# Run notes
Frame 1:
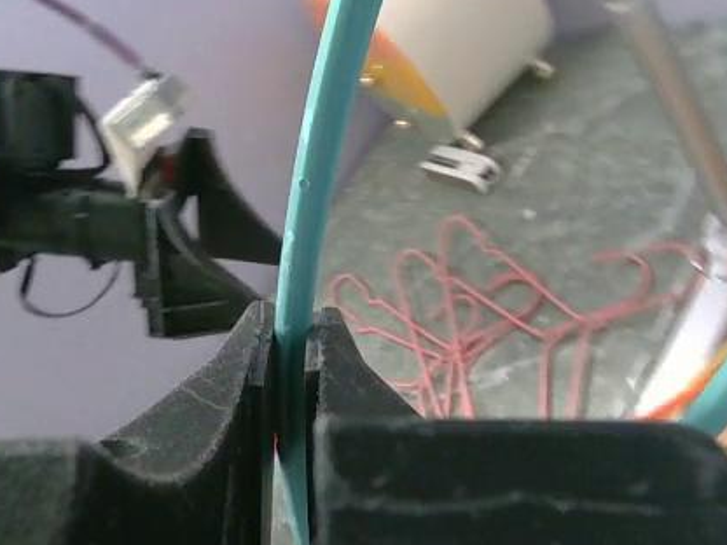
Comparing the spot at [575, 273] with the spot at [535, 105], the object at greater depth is the spot at [535, 105].
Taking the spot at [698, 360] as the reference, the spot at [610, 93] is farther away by 24.1cm.
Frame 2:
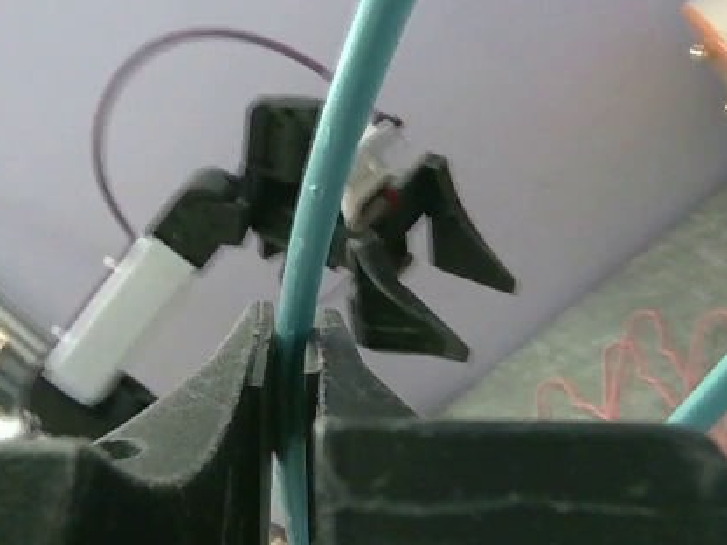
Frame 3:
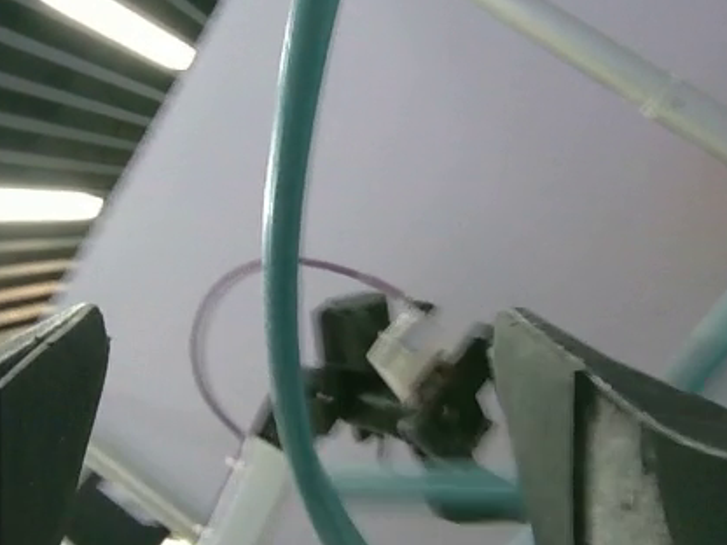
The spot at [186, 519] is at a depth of 102.1cm.
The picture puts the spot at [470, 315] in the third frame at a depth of 93.1cm.
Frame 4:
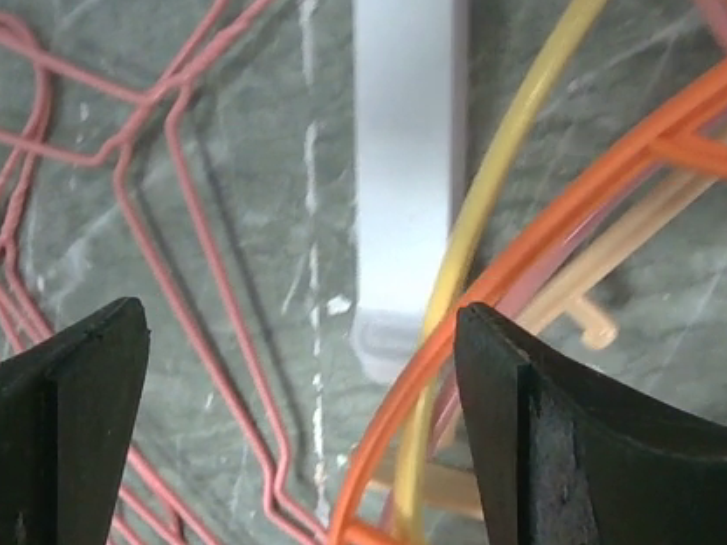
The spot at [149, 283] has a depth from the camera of 27.3cm.
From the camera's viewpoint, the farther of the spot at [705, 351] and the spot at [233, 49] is the spot at [233, 49].
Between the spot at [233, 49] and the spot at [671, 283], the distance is 15.9cm.
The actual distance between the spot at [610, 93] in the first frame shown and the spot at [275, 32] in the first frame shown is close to 43.2cm.
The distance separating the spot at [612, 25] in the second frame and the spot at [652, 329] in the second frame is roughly 37.0cm.
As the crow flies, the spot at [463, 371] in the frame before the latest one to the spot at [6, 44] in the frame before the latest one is 238.4cm.
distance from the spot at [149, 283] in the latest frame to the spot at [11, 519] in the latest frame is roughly 19.2cm
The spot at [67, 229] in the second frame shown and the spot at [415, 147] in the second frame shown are 46.7cm apart.
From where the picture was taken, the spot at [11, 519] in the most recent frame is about 8.8cm away.
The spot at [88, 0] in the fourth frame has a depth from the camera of 25.1cm.
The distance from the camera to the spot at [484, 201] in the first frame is 77.4cm.
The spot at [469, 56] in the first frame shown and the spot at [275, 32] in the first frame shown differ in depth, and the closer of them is the spot at [469, 56] in the first frame shown.
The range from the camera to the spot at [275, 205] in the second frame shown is 55.5cm.
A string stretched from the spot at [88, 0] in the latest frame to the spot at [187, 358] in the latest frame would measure 14.5cm.
